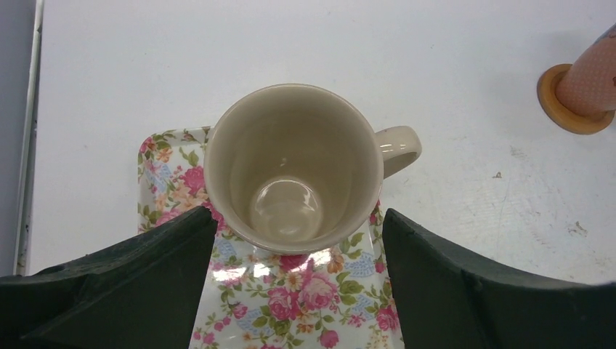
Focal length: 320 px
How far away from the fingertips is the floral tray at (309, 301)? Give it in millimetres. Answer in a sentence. Distance from the claw tips to the floral tray at (309, 301) is estimated at 154 mm.
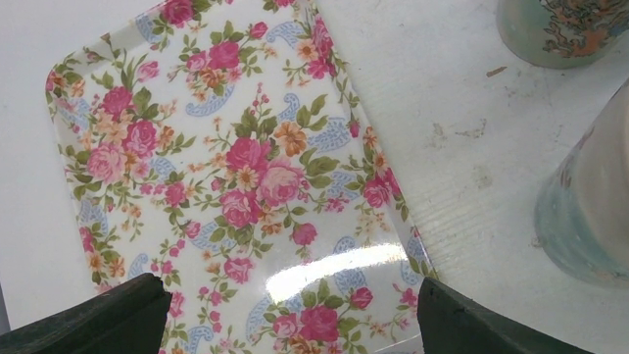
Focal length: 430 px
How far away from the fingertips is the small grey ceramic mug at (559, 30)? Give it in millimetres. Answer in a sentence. Distance from the claw tips to the small grey ceramic mug at (559, 30) is estimated at 198 mm.
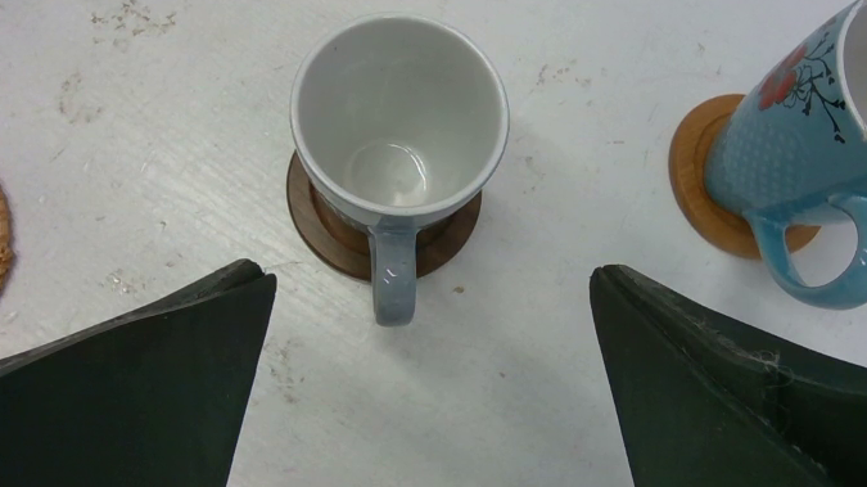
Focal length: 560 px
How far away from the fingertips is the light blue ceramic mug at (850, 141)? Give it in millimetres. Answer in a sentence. Distance from the claw tips to the light blue ceramic mug at (850, 141) is estimated at 153 mm.
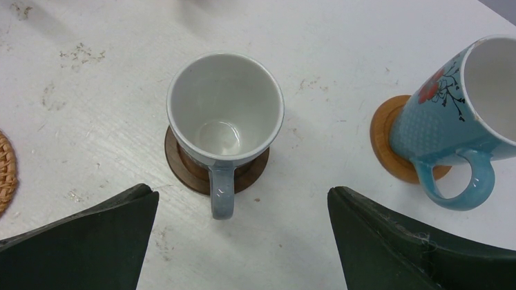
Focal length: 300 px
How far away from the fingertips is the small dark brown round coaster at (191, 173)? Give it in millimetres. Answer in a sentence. Distance from the claw tips to the small dark brown round coaster at (191, 173) is estimated at 108 mm.
